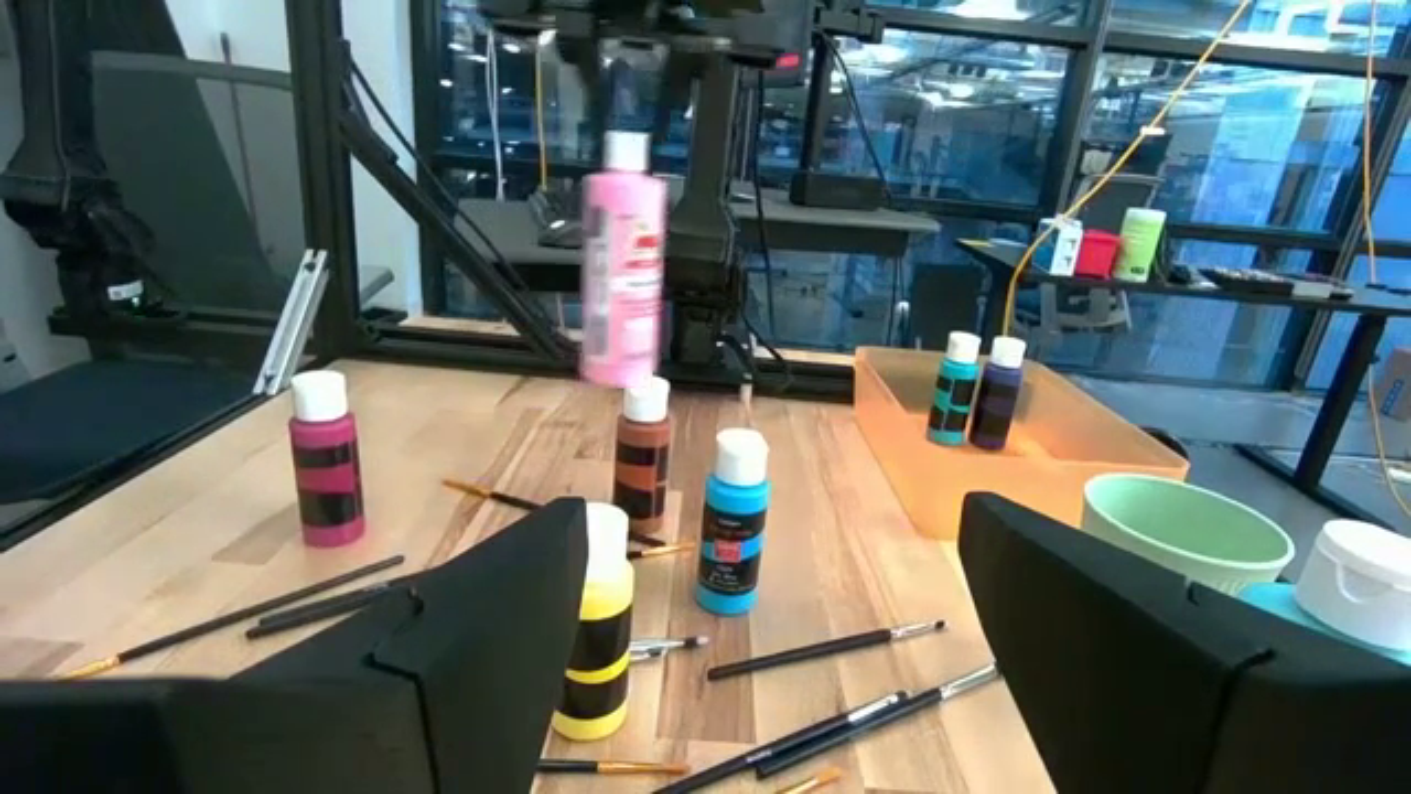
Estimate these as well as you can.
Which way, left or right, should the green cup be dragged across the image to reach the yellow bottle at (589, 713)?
left
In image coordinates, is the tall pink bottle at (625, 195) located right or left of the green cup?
left
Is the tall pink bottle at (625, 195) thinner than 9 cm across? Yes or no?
yes
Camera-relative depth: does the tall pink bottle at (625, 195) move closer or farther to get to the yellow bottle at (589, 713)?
closer
